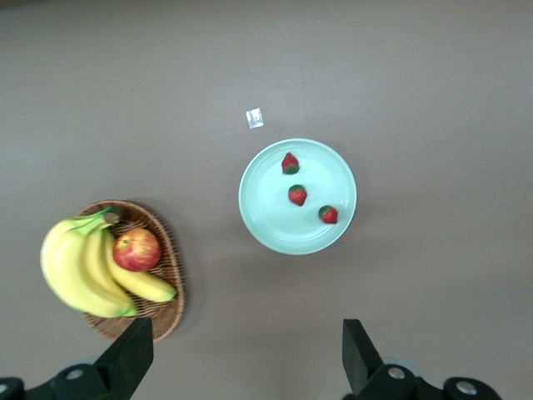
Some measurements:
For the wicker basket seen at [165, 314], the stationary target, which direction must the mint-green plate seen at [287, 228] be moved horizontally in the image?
Left
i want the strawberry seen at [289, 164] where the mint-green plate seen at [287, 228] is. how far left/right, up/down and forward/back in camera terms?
0.1 centimetres left, 11.0 centimetres down and 3.5 centimetres forward
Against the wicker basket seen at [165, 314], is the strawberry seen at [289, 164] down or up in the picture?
Up
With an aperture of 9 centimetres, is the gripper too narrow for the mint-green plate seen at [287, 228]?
Yes
